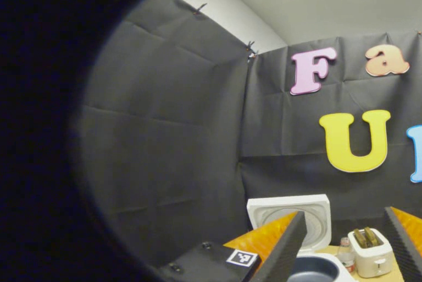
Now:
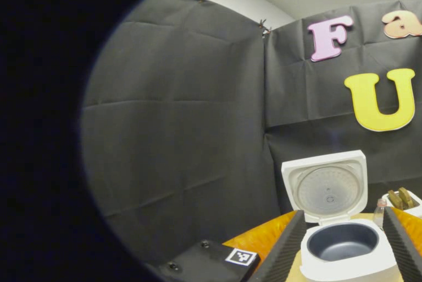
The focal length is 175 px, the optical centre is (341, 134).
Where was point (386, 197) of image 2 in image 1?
[351, 235]
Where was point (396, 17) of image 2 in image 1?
[380, 53]
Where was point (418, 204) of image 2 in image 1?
[382, 242]
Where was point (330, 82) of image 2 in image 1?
[306, 118]
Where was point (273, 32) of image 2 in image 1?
[259, 57]
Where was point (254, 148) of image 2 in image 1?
[226, 176]
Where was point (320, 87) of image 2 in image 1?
[296, 122]
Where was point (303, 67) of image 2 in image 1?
[281, 99]
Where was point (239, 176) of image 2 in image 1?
[210, 202]
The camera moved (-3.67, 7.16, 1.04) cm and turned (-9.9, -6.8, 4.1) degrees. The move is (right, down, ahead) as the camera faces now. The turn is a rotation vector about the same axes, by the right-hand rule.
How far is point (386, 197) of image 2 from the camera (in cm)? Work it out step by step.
In image 1: (351, 235)
Lens distortion: too large to triangulate
Depth ≈ 71.5 cm
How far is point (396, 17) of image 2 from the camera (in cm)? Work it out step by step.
In image 1: (380, 53)
Lens distortion: too large to triangulate
Depth ≈ 86.1 cm
